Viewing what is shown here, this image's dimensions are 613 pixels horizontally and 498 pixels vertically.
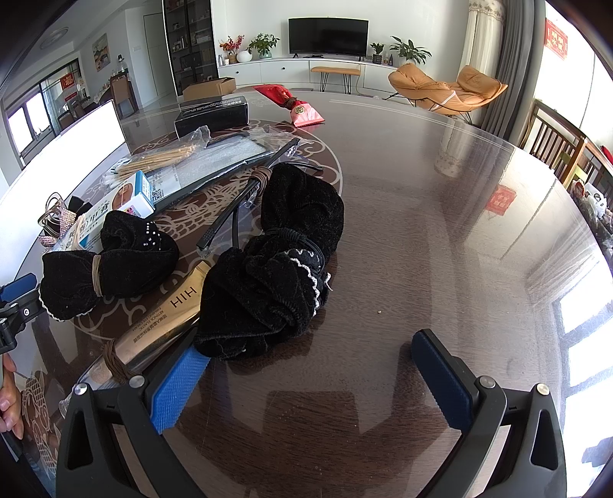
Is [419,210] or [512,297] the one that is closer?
[512,297]

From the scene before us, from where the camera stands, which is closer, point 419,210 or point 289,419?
point 289,419

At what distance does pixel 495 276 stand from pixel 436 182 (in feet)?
0.382

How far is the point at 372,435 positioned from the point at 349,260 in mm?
102

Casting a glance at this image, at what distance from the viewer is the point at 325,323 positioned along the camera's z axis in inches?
4.79

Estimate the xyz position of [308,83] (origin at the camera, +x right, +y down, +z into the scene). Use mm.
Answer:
(-47, -1997, 2086)

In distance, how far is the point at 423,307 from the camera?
12.6 cm

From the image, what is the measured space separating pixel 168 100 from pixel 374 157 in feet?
11.009

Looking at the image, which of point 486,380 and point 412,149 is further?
point 412,149

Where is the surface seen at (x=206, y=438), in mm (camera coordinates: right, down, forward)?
(-50, 82, 82)

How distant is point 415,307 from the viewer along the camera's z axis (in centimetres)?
12.7

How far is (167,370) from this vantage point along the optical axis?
6.7 cm

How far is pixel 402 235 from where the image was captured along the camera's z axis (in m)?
0.163

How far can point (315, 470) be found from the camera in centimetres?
7.7

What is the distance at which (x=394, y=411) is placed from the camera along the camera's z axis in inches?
3.67

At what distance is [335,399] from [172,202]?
0.587ft

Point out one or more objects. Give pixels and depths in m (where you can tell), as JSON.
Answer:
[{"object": "big scrunchie", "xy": [276, 276]}, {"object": "gold tube", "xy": [168, 314]}, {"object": "desk", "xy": [440, 214], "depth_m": 0.178}]

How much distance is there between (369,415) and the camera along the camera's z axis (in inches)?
3.65
